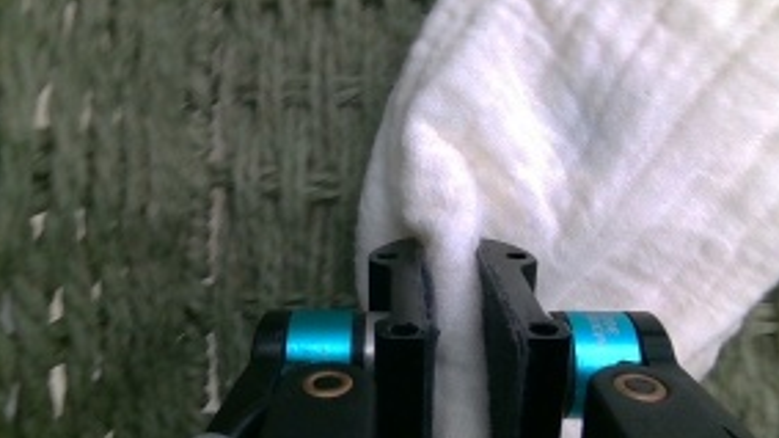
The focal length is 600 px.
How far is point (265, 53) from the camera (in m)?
0.140
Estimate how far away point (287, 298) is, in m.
0.141
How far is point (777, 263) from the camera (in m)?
0.095
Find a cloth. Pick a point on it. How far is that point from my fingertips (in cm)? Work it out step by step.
Where the fingertips would meet: at (439, 301), depth ≈ 11.4 cm
Cloth: at (670, 84), depth ≈ 9.8 cm
Ahead = object depth - fingertip depth = 9.8 - 11.4 = -1.6 cm
Right of the fingertips ≈ 3.7 cm
Down from the fingertips ≈ -3.7 cm
Distance = sqrt(ahead^2 + right^2 + down^2) = sqrt((-1.6)^2 + 3.7^2 + (-3.7)^2) = 5.5 cm
